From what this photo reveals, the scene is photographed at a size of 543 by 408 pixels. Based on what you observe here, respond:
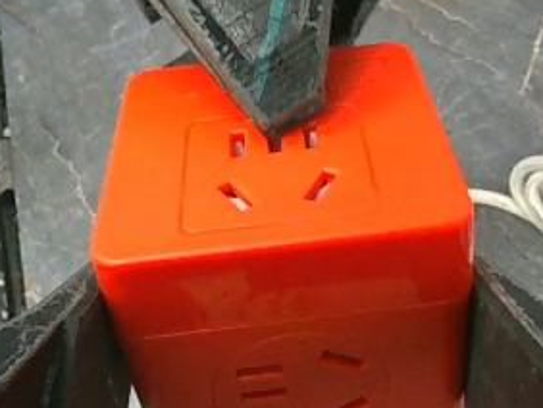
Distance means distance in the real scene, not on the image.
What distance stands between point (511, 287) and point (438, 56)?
340 mm

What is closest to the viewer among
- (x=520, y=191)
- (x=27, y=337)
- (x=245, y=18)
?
(x=27, y=337)

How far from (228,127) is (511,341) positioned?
6.0 centimetres

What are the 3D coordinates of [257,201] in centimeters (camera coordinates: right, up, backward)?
(-0.2, 0.1, -11.9)

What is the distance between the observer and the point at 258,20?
0.13 m

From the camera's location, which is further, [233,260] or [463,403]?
[463,403]

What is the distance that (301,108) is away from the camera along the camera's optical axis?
0.13 meters

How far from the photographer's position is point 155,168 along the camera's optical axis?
12.9 cm

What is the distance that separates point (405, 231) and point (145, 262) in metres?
0.04

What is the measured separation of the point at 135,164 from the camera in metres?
0.13

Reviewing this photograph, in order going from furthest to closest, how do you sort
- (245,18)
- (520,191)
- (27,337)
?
(520,191) > (245,18) > (27,337)

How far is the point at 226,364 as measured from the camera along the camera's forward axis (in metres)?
0.13

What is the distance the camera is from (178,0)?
5.23 inches

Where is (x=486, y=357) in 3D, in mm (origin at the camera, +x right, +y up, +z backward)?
(35, -25, -123)

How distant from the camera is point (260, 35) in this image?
0.13m

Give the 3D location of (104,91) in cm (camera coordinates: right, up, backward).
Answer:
(-10.1, 6.9, -46.3)

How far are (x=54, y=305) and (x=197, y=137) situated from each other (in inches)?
1.46

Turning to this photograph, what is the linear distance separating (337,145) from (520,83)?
0.33 meters

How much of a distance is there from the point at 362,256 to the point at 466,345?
0.03 metres

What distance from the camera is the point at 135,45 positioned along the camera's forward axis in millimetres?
480

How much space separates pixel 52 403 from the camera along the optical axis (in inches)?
3.91

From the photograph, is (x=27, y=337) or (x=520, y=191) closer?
(x=27, y=337)

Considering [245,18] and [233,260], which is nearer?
[233,260]
